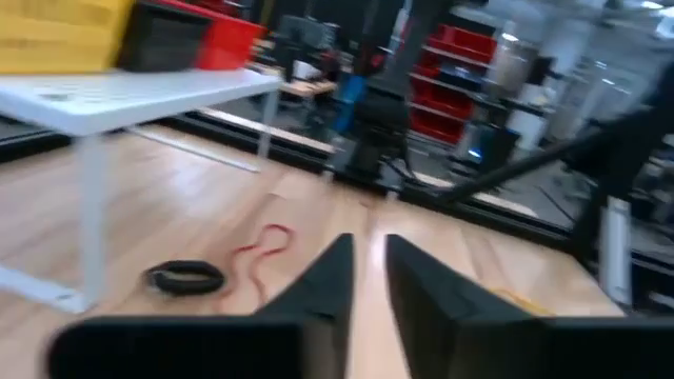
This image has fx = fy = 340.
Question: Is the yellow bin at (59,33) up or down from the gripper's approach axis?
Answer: up

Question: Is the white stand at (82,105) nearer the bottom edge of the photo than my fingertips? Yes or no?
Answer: no

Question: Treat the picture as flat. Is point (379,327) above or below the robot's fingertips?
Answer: below

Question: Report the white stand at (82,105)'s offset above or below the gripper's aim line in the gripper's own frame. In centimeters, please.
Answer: up 4

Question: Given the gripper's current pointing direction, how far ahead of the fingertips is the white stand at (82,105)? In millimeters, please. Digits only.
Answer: 88

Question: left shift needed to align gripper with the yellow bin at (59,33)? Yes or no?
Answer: yes

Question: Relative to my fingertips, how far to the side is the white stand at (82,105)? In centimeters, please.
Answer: left 15

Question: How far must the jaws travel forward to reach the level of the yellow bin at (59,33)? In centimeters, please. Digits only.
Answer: 13

